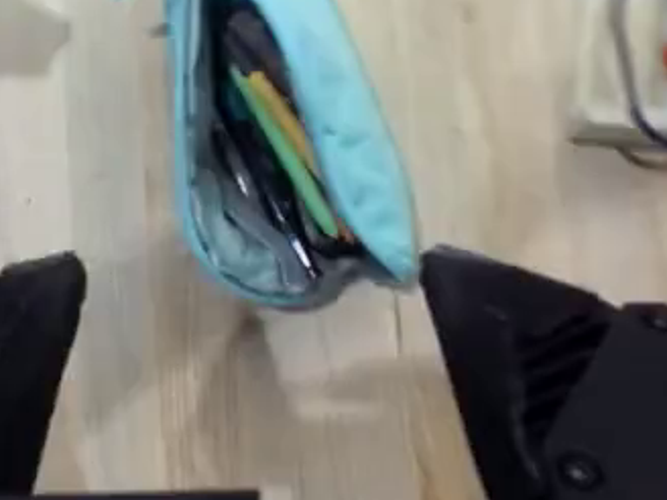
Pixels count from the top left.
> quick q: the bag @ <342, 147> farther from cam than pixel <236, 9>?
no
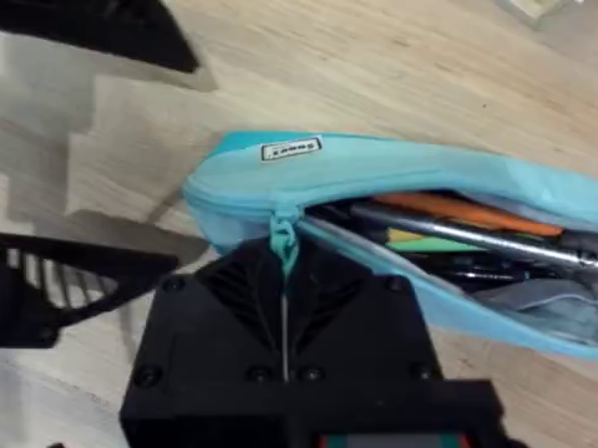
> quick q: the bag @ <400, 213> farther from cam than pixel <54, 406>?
no
